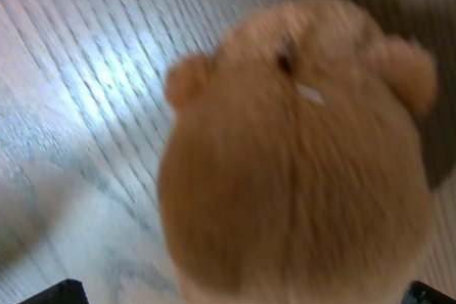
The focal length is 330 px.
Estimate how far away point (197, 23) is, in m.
0.13
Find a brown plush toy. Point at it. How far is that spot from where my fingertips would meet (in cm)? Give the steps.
Where the fingertips would meet: at (234, 299), depth ≈ 9.5 cm
Brown plush toy: at (294, 194), depth ≈ 7.2 cm
Forward = object depth - fingertip depth = 7.2 - 9.5 = -2.3 cm
Right of the fingertips ≈ 1.3 cm
Down from the fingertips ≈ -3.1 cm
Distance = √(forward² + right² + down²) = √((-2.3)² + 1.3² + (-3.1)²) = 4.1 cm
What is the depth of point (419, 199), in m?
0.08
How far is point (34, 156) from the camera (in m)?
0.17
